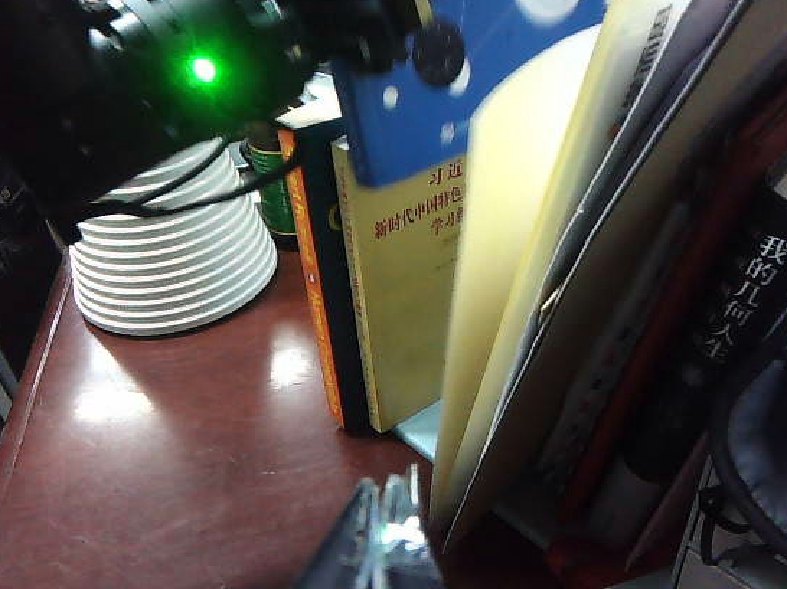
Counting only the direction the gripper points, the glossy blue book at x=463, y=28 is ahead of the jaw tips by 26.2 cm.
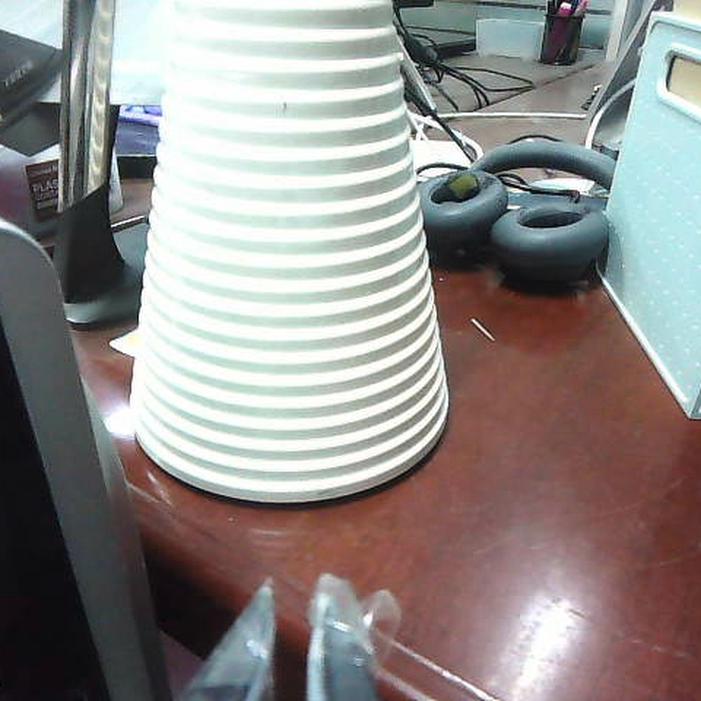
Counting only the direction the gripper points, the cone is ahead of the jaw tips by 18.3 cm.
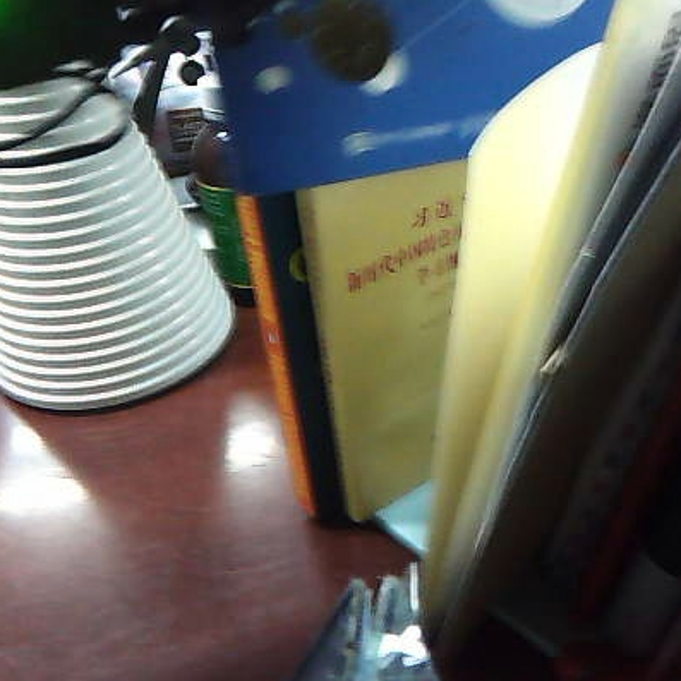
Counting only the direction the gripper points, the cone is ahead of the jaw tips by 36.2 cm.
